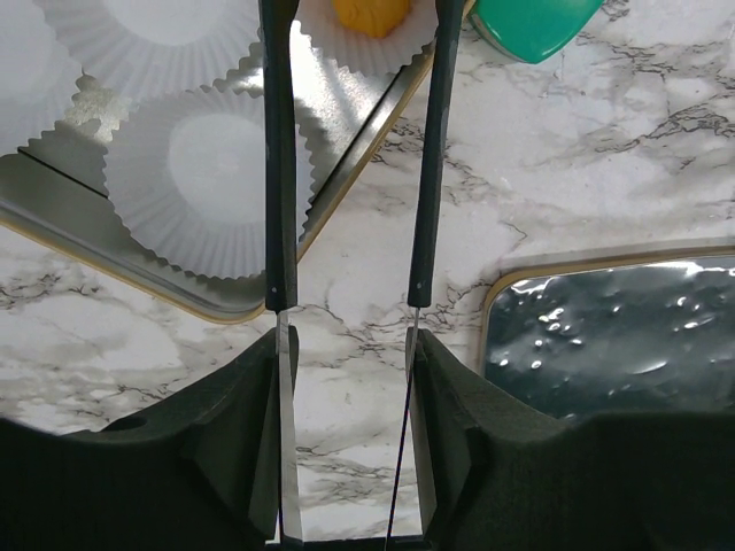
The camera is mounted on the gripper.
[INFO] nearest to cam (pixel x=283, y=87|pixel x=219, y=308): Pixel x=283, y=87.
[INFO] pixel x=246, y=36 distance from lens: 17 centimetres.
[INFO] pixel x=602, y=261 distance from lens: 24 centimetres.
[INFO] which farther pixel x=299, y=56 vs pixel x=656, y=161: Pixel x=656, y=161.
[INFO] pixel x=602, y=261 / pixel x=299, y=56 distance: 18 centimetres.
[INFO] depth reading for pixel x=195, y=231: 20 centimetres.
